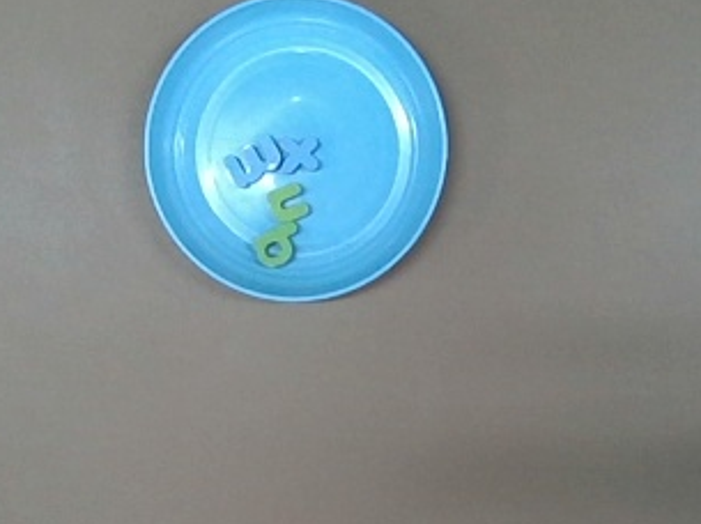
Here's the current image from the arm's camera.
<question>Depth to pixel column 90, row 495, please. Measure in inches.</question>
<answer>24.3 in</answer>
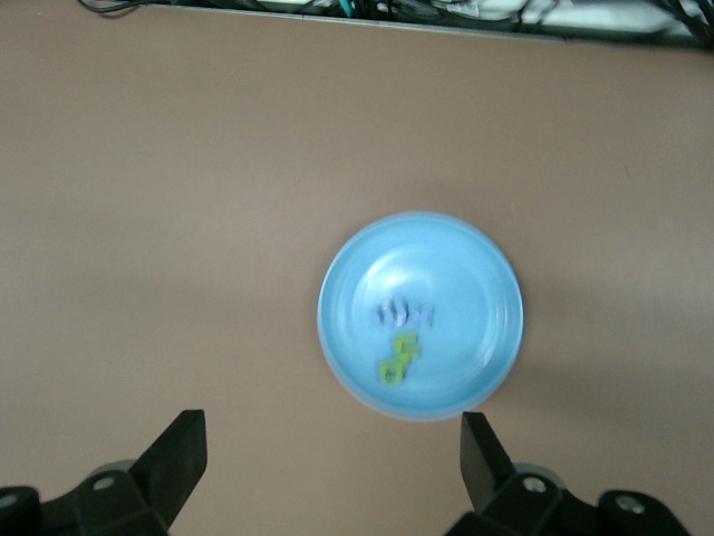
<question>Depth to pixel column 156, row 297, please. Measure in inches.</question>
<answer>19.6 in</answer>
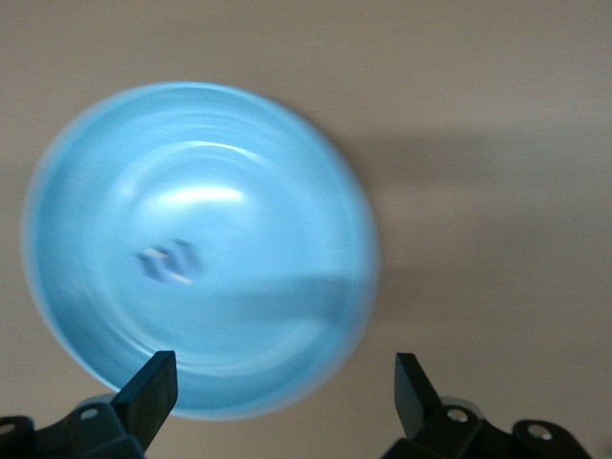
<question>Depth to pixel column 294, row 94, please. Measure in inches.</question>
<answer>8.5 in</answer>
